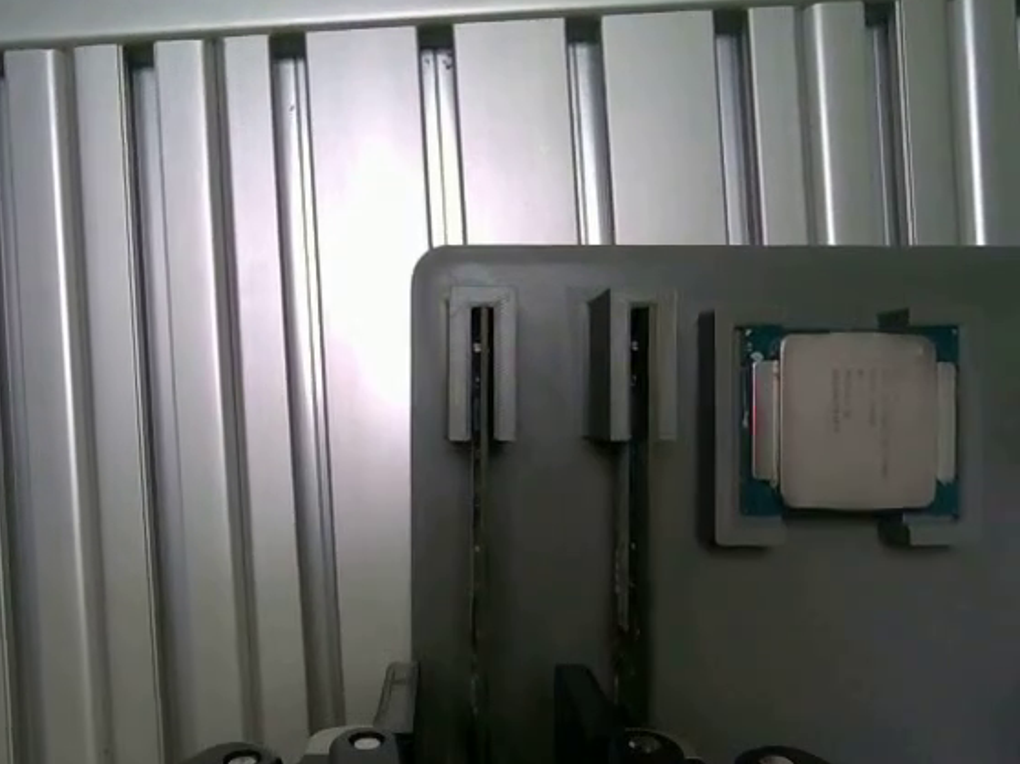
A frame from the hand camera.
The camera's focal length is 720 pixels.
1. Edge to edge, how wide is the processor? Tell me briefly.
The processor is approximately 51 mm in width.
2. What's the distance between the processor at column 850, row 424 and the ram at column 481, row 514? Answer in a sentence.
The real-world distance between the processor and the ram is approximately 90 mm.
